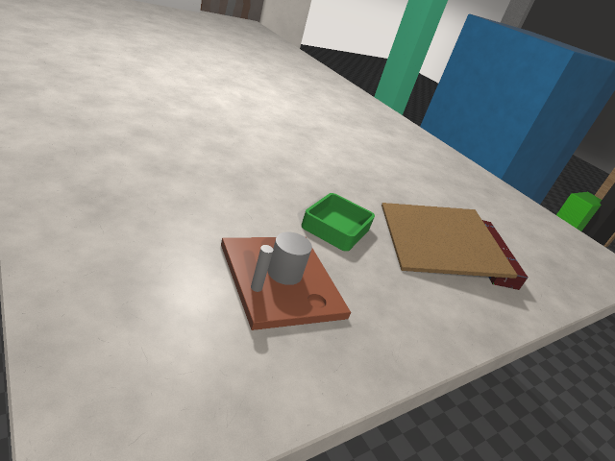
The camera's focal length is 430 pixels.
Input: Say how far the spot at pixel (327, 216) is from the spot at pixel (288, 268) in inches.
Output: 7.1 in
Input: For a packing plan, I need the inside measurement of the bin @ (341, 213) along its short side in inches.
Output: 2.6 in
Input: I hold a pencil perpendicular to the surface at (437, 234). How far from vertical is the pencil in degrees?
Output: 10 deg
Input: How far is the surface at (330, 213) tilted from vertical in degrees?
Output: 90 deg
